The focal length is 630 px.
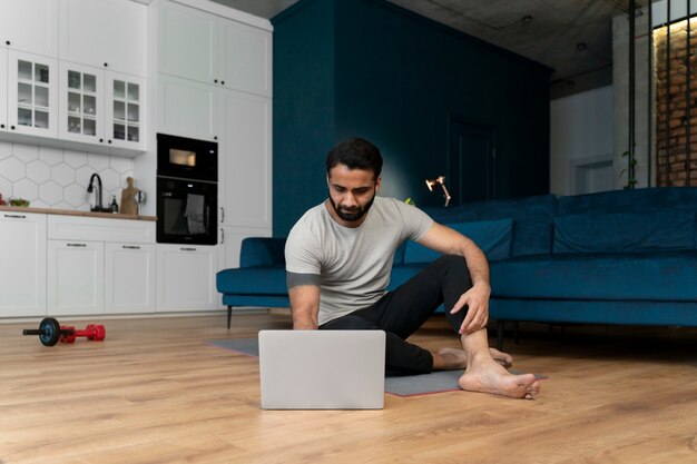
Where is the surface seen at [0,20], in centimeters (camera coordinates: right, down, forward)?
(-274, -167, 496)

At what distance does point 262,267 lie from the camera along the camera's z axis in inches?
164

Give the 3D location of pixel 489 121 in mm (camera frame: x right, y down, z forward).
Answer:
(1623, -1270, 7258)

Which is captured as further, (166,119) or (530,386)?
(166,119)

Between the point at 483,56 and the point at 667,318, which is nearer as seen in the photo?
the point at 667,318

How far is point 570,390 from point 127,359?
1.79 metres

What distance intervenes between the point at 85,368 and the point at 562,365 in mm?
1896

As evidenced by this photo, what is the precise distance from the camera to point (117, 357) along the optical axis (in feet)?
9.07

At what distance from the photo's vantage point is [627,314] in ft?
8.63

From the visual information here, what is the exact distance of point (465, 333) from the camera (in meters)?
1.90

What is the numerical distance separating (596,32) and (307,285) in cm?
645

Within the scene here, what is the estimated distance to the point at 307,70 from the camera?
237 inches

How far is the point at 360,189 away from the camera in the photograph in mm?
1848

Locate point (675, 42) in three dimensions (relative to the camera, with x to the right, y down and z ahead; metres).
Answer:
(3.08, -1.78, 5.93)

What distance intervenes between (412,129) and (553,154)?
3.58 metres

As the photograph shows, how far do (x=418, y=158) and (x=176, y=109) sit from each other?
2412 mm

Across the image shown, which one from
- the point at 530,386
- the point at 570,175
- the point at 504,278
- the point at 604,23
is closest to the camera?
the point at 530,386

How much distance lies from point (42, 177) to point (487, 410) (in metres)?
4.91

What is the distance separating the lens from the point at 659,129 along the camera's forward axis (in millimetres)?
5973

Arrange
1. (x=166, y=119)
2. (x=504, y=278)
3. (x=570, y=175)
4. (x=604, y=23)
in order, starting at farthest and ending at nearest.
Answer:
(x=570, y=175) > (x=604, y=23) > (x=166, y=119) > (x=504, y=278)

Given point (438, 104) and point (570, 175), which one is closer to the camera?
point (438, 104)

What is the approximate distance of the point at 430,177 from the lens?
660cm

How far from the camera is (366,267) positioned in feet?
6.73
